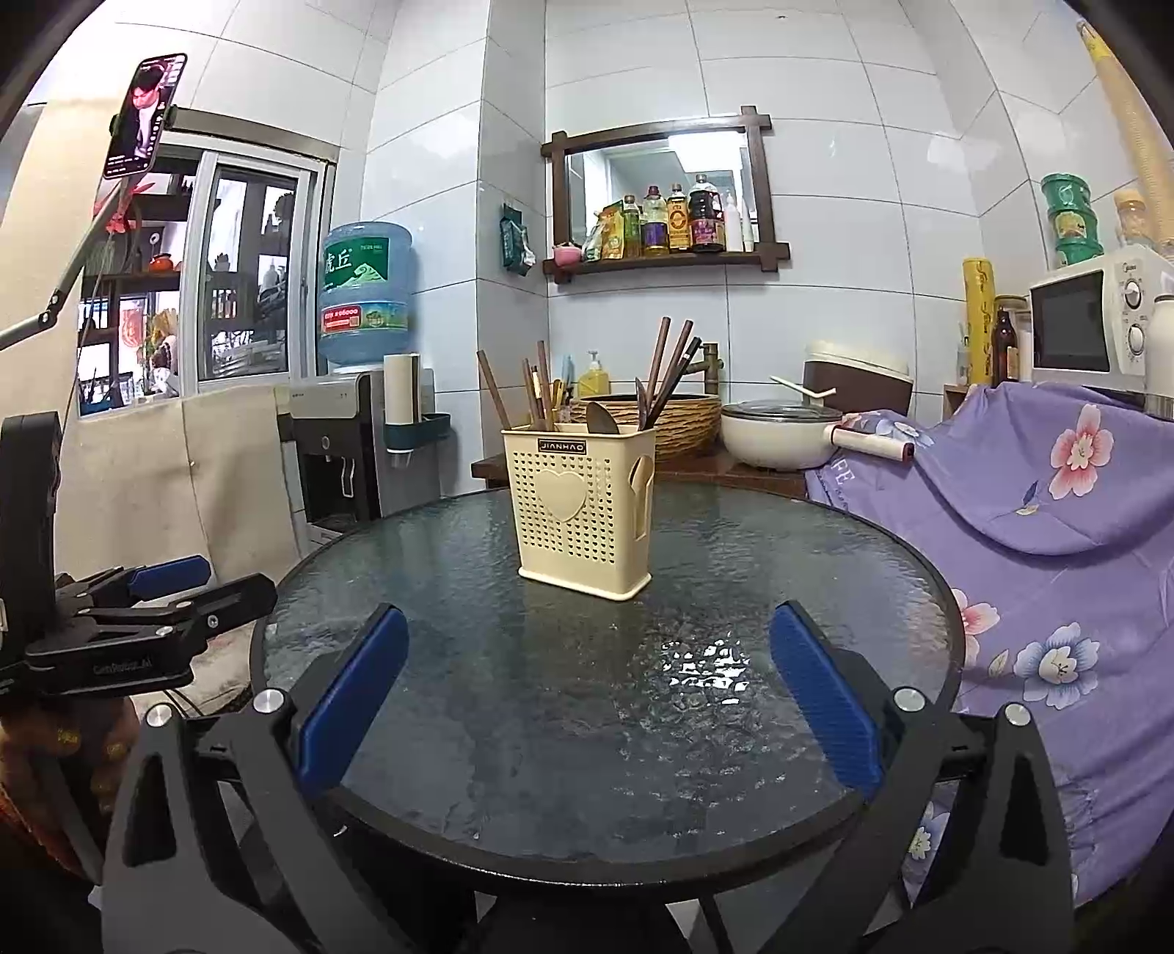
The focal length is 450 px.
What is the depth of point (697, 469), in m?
0.96
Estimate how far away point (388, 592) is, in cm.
43.8
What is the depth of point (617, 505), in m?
0.40
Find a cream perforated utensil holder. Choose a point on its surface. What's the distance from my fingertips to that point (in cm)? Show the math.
Where the fingertips would meet: at (590, 599), depth: about 12.9 cm
Cream perforated utensil holder: at (580, 488), depth: about 41.0 cm
Forward = object depth - fingertip depth = 41.0 - 12.9 = 28.1 cm
Right of the fingertips: about -0.7 cm
Down from the fingertips: about -2.4 cm
Distance = sqrt(forward^2 + right^2 + down^2) = sqrt(28.1^2 + (-0.7)^2 + (-2.4)^2) = 28.2 cm
